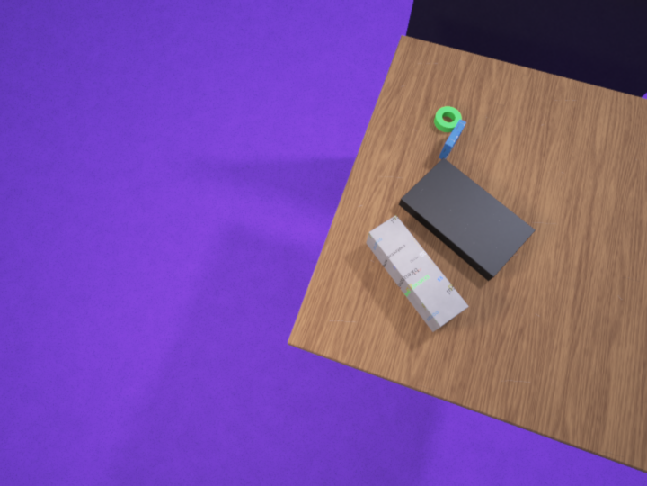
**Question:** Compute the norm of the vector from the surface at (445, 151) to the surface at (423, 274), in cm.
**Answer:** 31.2

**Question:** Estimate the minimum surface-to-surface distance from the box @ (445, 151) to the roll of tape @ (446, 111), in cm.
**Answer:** 0.7

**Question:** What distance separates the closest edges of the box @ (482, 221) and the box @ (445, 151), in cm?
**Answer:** 1.5

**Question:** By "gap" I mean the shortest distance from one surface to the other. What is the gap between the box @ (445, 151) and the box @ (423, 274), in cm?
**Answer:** 21.2

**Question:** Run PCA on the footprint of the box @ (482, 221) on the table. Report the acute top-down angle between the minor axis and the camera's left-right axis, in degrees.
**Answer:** 45

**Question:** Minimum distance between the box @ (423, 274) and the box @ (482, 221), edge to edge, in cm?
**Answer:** 5.1

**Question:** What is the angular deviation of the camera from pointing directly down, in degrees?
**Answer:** 21

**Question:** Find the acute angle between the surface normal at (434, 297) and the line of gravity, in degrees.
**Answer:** 0

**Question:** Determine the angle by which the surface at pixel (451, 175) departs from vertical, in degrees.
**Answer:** 90

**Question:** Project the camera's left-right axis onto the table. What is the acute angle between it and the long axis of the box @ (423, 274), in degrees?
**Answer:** 56

